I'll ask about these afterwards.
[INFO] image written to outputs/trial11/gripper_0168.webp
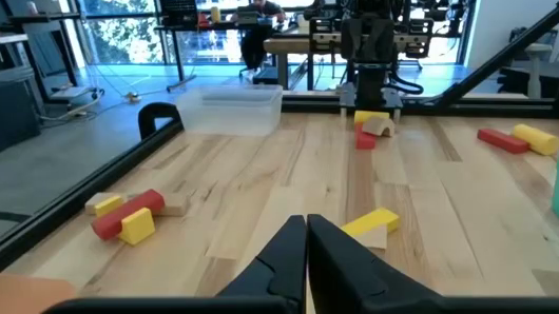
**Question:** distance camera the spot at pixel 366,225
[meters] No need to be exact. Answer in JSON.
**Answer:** {"answer_m": 0.3}

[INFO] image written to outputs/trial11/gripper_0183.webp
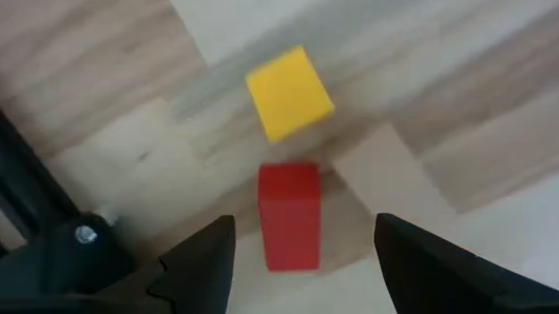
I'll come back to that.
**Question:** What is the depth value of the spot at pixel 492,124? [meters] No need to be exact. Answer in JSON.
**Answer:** {"answer_m": 0.2}

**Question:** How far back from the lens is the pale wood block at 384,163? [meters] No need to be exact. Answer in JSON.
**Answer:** {"answer_m": 0.2}

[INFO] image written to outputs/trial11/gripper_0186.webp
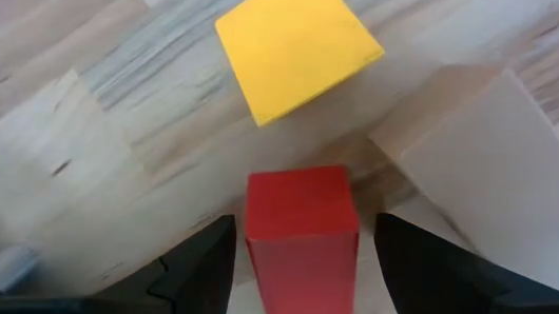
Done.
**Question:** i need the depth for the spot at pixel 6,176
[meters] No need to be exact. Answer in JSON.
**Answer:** {"answer_m": 0.1}

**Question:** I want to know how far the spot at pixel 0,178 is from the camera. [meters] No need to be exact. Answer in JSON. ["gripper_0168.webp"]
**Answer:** {"answer_m": 2.4}

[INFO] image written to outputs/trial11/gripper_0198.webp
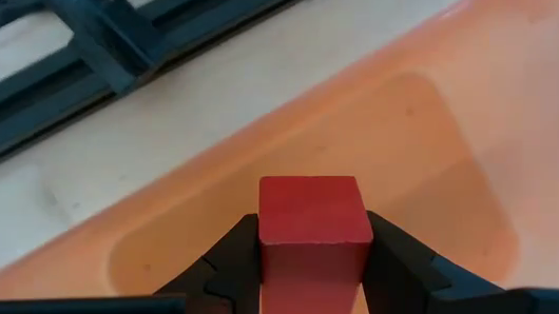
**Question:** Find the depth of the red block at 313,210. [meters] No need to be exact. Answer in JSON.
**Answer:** {"answer_m": 0.1}

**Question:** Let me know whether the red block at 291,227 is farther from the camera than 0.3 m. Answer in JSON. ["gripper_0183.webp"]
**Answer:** {"answer": false}

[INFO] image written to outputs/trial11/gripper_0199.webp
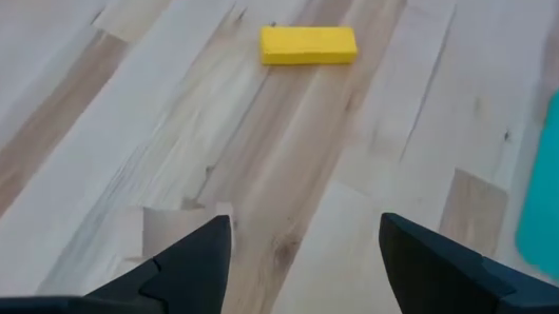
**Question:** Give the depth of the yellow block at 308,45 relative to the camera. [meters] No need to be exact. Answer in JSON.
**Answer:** {"answer_m": 0.3}

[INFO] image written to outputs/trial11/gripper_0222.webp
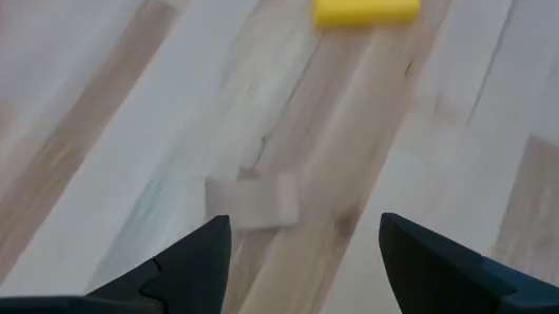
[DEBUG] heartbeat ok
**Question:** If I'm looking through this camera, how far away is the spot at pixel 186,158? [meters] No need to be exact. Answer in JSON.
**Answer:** {"answer_m": 0.2}

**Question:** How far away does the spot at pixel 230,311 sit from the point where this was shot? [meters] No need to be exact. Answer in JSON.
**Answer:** {"answer_m": 0.2}

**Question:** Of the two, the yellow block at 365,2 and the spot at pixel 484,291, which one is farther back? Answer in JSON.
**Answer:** {"answer": "yellow block at 365,2"}

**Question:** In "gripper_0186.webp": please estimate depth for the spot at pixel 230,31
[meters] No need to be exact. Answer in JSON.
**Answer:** {"answer_m": 0.1}

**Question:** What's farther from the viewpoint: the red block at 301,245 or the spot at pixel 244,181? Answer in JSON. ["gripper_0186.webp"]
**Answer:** {"answer": "spot at pixel 244,181"}

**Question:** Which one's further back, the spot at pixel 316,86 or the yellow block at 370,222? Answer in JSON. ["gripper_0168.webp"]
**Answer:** {"answer": "spot at pixel 316,86"}

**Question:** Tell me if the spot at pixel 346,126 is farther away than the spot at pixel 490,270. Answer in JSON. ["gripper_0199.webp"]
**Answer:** {"answer": true}

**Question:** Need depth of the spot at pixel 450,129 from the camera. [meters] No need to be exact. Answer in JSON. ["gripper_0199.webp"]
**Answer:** {"answer_m": 0.3}

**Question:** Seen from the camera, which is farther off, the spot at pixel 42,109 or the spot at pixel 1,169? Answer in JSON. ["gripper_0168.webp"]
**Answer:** {"answer": "spot at pixel 42,109"}

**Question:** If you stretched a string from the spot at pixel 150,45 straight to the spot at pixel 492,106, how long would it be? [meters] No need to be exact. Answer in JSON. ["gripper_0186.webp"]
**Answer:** {"answer_m": 0.1}

